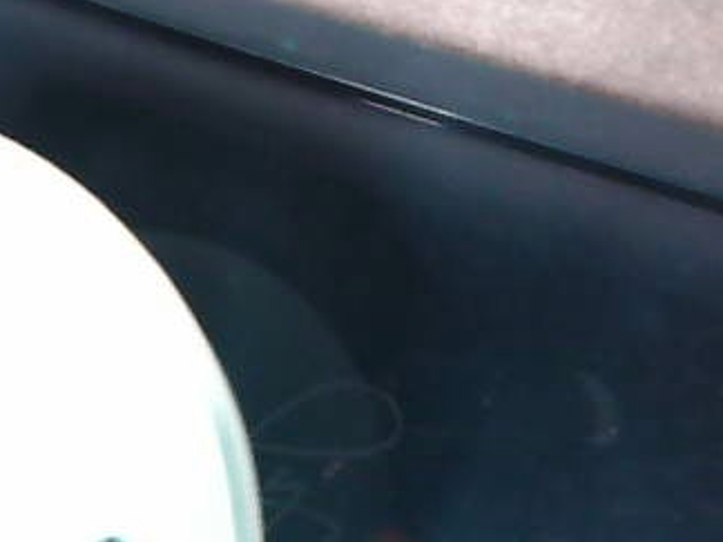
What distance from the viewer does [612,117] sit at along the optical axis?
0.165m

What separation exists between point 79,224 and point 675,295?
0.094 m

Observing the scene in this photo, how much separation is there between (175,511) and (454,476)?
0.048m

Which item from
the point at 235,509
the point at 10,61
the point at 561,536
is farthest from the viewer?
the point at 10,61

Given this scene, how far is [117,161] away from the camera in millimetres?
177

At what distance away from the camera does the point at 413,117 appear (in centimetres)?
17.1

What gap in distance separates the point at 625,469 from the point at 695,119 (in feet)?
0.186

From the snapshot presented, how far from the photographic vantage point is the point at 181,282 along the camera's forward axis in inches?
6.81

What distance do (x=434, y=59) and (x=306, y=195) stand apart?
3.0 centimetres

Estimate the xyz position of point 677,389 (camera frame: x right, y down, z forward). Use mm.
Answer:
(48, 18, 162)

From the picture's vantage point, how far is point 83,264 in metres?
0.131

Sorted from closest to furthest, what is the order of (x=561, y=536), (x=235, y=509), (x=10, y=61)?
(x=235, y=509), (x=561, y=536), (x=10, y=61)

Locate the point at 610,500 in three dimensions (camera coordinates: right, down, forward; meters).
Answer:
(0.038, 0.036, 0.161)

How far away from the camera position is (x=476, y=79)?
6.63 inches

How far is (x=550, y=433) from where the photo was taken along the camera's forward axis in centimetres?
16.3

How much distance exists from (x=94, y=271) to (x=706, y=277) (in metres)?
0.094

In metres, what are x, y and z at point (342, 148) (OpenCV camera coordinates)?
(-0.003, -0.021, 0.172)

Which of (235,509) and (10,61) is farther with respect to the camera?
(10,61)

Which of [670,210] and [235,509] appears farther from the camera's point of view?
[670,210]

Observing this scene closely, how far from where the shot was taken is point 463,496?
0.163 m

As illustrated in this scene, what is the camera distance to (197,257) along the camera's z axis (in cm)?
17.3

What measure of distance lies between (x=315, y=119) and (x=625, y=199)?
52 millimetres
